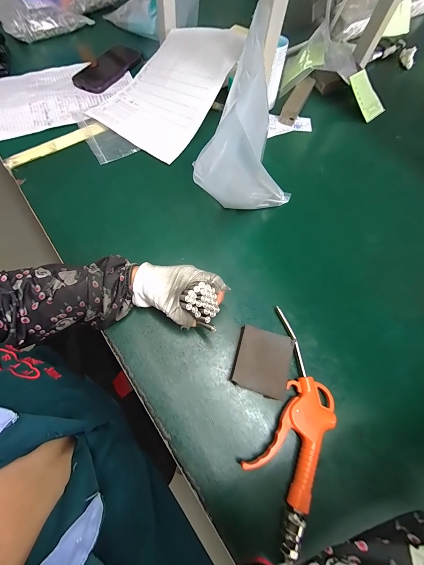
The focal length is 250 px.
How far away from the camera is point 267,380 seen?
306mm

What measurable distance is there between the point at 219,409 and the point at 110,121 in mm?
559

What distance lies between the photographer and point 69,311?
0.979 ft

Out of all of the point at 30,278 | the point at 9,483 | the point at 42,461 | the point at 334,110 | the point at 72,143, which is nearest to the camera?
the point at 9,483

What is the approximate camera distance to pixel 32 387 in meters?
0.213

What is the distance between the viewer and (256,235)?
43.4 cm

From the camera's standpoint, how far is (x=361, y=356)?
367mm

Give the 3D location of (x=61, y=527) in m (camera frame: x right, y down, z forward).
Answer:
(-0.092, 0.151, 0.141)

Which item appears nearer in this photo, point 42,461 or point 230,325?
point 42,461

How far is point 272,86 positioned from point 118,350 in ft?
1.887

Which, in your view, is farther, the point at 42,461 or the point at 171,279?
the point at 171,279

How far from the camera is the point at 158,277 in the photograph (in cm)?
31.4

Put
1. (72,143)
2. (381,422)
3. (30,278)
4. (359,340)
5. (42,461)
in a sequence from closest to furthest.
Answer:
1. (42,461)
2. (30,278)
3. (381,422)
4. (359,340)
5. (72,143)

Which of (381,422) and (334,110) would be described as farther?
(334,110)

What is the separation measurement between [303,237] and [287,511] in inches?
15.40

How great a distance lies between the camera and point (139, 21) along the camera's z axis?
2.010 ft

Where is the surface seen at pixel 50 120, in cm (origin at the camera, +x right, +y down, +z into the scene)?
(-32.7, -32.4, 49.3)

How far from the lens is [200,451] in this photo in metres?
0.288

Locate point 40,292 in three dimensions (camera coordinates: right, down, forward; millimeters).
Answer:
(-201, 13, 277)

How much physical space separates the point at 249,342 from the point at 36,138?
0.551m

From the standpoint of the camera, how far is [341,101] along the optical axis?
60.5 cm

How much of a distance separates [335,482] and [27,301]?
42.1 cm

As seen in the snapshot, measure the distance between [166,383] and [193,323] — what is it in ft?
0.289
